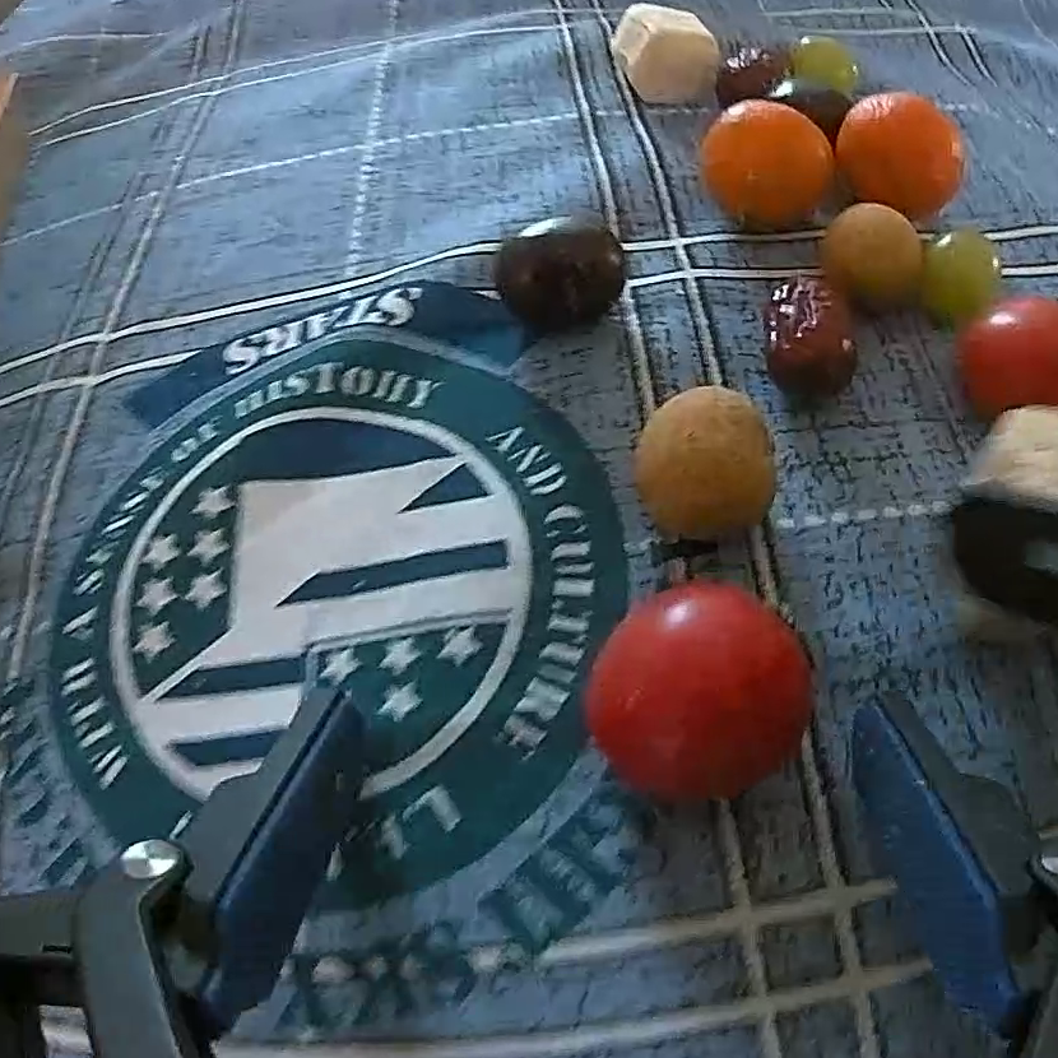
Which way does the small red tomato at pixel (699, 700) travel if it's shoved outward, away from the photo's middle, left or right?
right

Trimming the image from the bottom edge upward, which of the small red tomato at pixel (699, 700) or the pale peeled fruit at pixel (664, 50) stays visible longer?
the pale peeled fruit

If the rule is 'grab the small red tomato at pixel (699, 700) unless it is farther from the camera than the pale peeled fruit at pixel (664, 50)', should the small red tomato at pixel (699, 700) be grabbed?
yes

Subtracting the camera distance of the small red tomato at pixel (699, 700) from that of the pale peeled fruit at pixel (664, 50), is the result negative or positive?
positive

